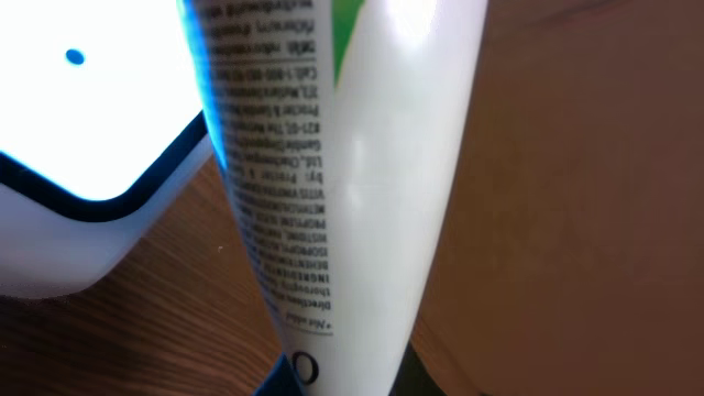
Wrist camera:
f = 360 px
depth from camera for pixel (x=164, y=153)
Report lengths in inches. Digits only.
4.8

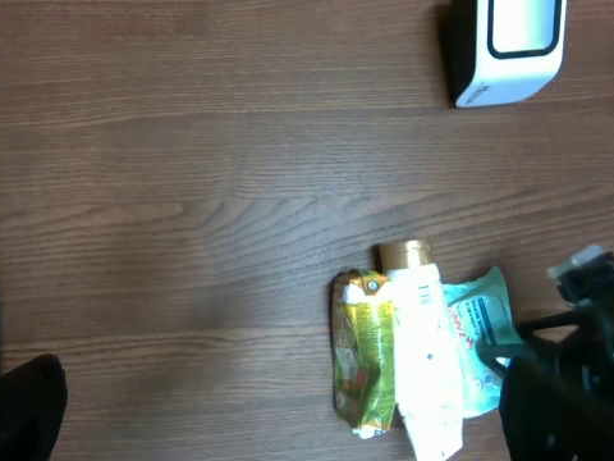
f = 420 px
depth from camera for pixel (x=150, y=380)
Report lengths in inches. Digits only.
14.8

